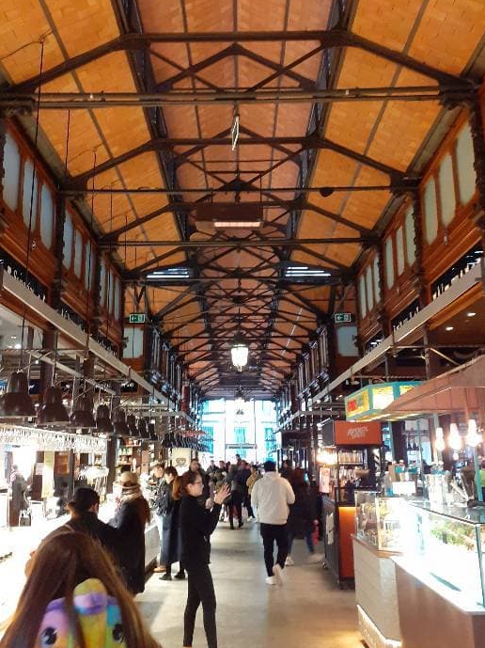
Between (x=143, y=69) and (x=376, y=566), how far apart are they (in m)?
6.91

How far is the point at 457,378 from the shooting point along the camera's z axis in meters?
4.00

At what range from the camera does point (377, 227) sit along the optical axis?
1253 cm

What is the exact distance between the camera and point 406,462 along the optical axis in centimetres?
1422

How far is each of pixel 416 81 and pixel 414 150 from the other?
5.16 ft

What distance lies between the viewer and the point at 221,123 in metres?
11.8

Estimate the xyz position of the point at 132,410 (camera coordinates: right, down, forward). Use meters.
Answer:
(-2.90, 2.26, 16.62)

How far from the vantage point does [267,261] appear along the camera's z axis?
17.0m

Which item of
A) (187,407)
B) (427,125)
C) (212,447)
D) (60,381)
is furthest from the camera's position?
(212,447)

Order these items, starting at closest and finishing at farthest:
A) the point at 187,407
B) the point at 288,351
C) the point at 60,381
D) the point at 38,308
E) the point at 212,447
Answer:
1. the point at 38,308
2. the point at 60,381
3. the point at 288,351
4. the point at 187,407
5. the point at 212,447

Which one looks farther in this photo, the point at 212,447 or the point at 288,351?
the point at 212,447

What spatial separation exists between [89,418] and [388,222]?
7230 mm

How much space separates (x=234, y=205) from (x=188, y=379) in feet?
78.9

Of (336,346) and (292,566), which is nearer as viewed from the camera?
(292,566)

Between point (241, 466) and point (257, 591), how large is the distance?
8898 mm

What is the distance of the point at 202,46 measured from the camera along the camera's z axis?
30.2ft

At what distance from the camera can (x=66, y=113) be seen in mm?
8559

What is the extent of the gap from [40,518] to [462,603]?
4.83 metres

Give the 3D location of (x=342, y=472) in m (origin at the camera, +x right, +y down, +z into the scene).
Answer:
(2.02, 2.98, 12.91)

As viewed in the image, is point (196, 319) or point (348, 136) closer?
point (348, 136)

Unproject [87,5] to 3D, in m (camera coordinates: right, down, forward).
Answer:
(-1.76, -3.63, 6.98)

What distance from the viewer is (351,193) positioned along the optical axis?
11.7 metres

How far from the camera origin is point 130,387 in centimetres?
1653
